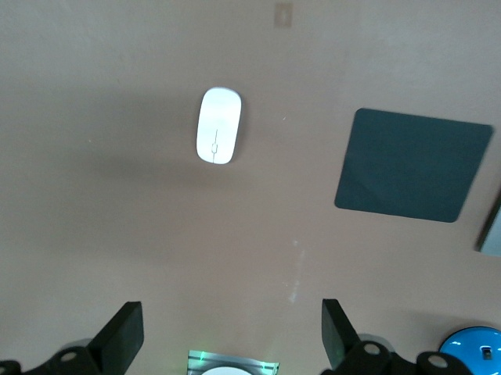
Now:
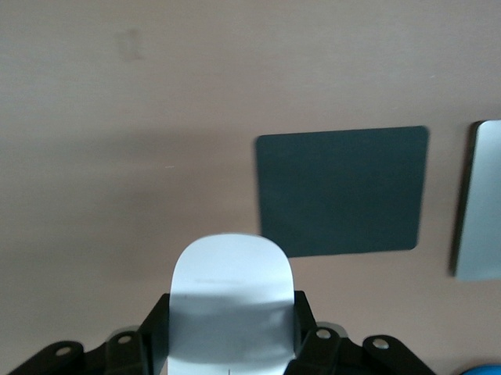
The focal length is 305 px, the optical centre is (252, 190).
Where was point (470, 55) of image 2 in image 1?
out of view
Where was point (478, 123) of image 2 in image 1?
out of view
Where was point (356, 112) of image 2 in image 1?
[441, 103]
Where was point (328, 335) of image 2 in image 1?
on the gripper
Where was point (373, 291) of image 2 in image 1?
[411, 250]
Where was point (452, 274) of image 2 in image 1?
[479, 248]
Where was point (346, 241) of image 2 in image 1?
[402, 206]
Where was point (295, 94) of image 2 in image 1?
[398, 80]
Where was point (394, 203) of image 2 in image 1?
[448, 182]
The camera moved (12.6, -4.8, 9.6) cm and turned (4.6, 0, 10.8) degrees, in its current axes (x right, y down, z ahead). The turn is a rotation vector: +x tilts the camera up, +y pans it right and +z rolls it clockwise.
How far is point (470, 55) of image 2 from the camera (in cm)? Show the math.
Match in image 1: out of view, so can't triangulate
Depth by eye ≈ 32.8 cm
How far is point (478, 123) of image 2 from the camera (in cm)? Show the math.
Match in image 1: out of view, so can't triangulate
Depth by eye ≈ 34.9 cm
